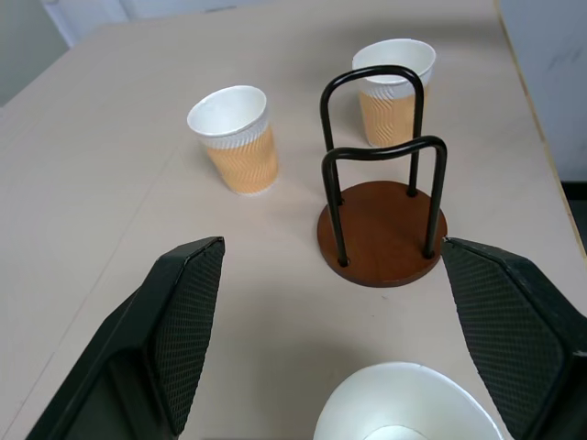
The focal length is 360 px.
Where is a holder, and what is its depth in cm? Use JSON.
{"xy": [386, 254], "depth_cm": 27.7}
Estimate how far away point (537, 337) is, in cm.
6.4
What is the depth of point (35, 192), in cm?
43.1
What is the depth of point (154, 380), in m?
0.062
